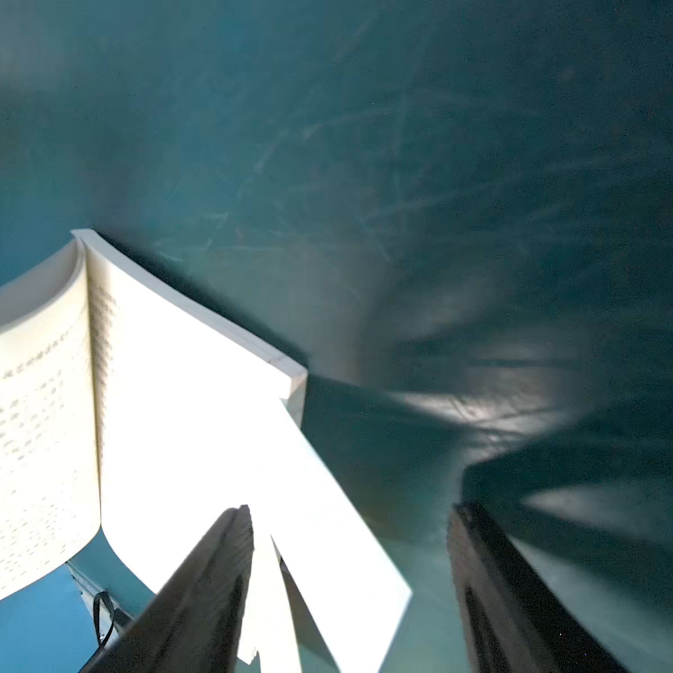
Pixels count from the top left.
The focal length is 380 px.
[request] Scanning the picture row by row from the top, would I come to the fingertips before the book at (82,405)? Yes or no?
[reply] No.
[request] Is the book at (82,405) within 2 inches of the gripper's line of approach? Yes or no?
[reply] no
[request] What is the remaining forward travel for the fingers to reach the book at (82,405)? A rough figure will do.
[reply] Roughly 8 centimeters ahead of the tips.
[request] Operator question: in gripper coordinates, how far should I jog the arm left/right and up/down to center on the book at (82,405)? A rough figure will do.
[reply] It's 12 centimeters to the left and 2 centimeters down.
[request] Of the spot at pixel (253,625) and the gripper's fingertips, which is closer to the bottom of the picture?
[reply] The spot at pixel (253,625) is nearer the bottom of the picture than the gripper's fingertips.
